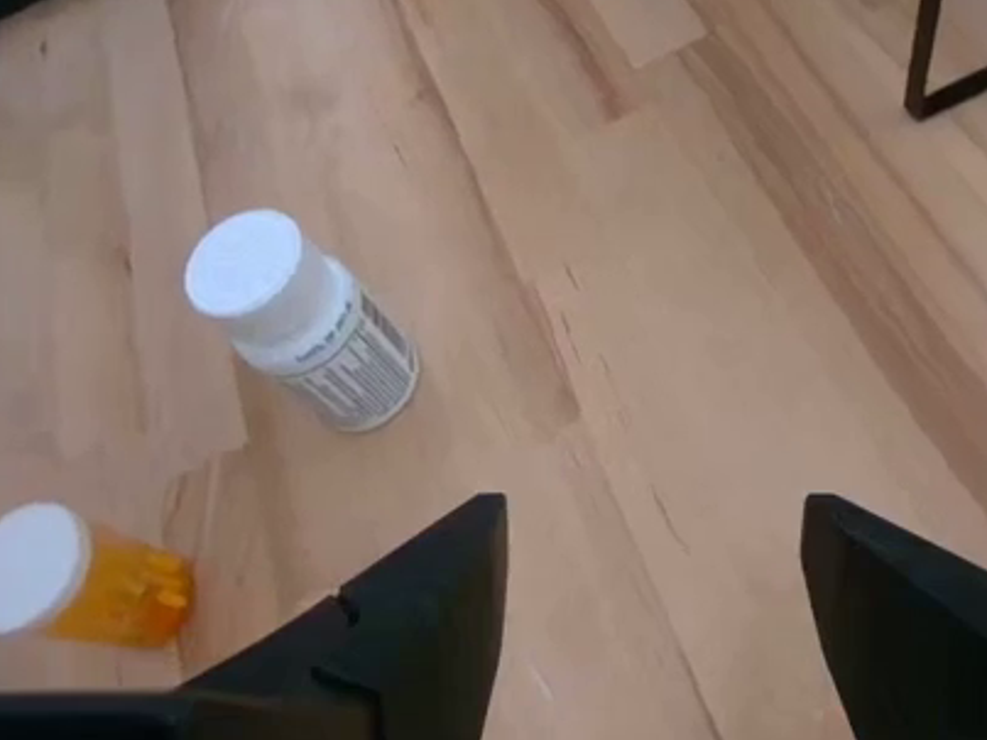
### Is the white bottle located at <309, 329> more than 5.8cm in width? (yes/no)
no

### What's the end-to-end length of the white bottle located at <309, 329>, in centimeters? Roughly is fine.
10cm

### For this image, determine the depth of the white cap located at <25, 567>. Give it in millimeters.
268mm

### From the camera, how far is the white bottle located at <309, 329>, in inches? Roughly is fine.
11in

